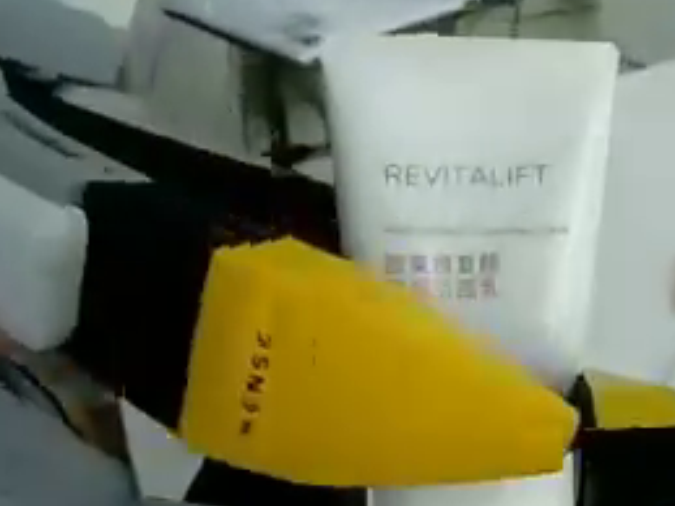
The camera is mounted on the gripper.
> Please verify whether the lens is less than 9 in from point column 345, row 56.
yes
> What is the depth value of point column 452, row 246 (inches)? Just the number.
4.2
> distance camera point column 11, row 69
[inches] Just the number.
4.5
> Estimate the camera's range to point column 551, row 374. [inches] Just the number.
4.3
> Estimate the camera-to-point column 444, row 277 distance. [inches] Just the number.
4.2
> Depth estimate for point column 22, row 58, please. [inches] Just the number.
4.5
